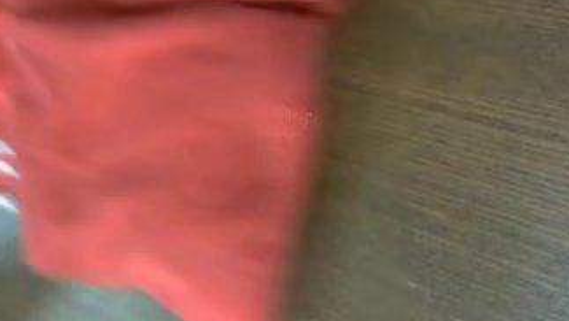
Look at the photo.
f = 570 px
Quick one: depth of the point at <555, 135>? Seen from the camera, the point at <555, 135> lies at a depth of 7.5 in.
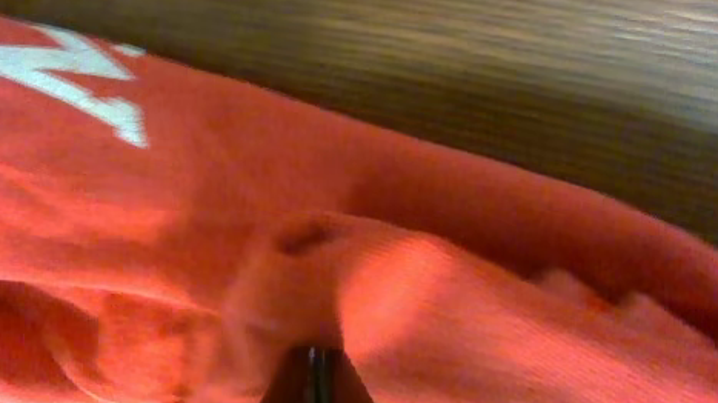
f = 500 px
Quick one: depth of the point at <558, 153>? Seen from the camera, the point at <558, 153> lies at a depth of 4.2 in.
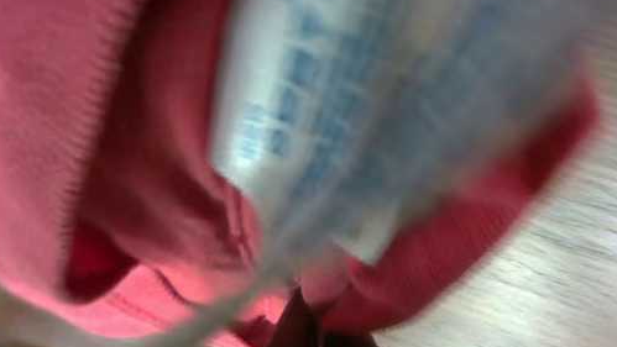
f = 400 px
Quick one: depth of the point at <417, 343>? Seen from the camera, the point at <417, 343> lies at a depth of 5.6 in.
